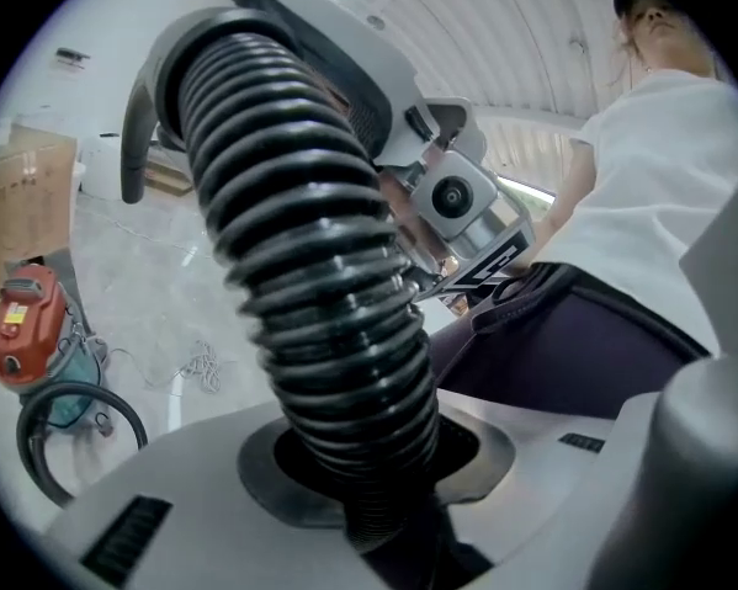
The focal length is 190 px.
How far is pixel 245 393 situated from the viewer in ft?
2.225

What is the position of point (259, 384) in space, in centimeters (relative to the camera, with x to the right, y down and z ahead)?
(-51.4, 42.1, 75.2)

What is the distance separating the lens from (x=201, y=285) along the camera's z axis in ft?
3.068

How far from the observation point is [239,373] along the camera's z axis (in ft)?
2.393

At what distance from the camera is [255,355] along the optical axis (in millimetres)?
863

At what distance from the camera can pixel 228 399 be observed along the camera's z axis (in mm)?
607

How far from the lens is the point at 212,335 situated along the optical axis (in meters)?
0.770

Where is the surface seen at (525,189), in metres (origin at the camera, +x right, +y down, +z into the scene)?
(2.182, -1.496, 1.948)

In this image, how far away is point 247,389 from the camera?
0.696 meters

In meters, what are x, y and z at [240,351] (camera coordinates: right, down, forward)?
(-0.650, 0.286, 0.819)

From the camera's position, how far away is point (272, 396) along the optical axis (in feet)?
2.469

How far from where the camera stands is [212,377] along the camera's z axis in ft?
2.045
